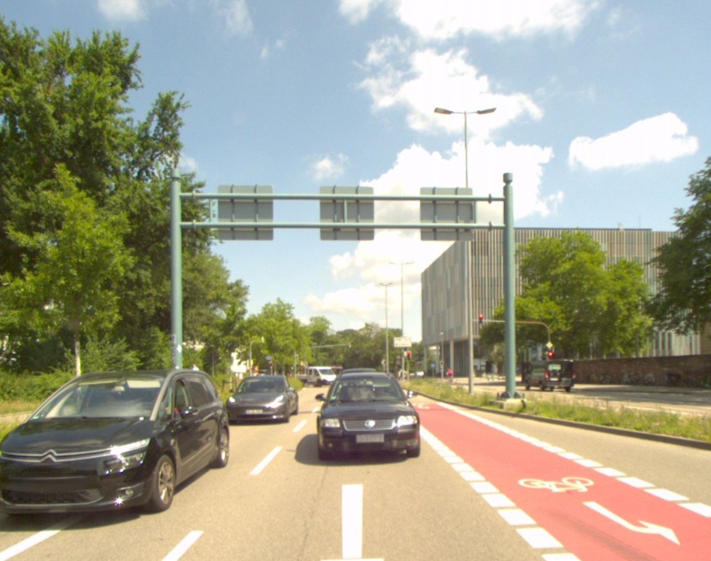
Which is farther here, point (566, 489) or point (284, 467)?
point (284, 467)

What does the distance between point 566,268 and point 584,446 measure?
48.3 m

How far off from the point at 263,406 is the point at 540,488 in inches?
390

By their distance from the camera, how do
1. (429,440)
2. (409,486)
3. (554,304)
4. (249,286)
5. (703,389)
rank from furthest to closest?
(554,304) → (249,286) → (703,389) → (429,440) → (409,486)

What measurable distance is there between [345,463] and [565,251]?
54561 millimetres

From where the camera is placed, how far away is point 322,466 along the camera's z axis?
29.5 feet

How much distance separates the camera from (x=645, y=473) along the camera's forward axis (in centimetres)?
779

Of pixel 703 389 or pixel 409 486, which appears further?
pixel 703 389

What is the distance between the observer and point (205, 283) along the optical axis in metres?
49.2

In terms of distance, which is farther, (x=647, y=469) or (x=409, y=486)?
(x=647, y=469)

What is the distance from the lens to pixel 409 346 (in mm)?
55796

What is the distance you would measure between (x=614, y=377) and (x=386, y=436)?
4499 centimetres

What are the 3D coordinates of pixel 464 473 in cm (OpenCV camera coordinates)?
(164, 291, 810)

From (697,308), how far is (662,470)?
32.4 m

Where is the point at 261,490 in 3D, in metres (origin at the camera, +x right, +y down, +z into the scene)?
(-1.32, 2.94, 7.48)

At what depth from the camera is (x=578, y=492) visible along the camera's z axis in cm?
668

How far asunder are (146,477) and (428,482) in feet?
12.8

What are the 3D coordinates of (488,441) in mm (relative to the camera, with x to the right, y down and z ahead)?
(2789, 3389, 11361)

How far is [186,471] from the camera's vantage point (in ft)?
22.2

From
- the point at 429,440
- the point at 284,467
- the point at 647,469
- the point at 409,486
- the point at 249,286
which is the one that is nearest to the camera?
the point at 409,486

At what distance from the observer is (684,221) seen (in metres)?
38.3

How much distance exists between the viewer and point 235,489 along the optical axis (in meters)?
7.58

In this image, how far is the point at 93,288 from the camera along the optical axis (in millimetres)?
10864
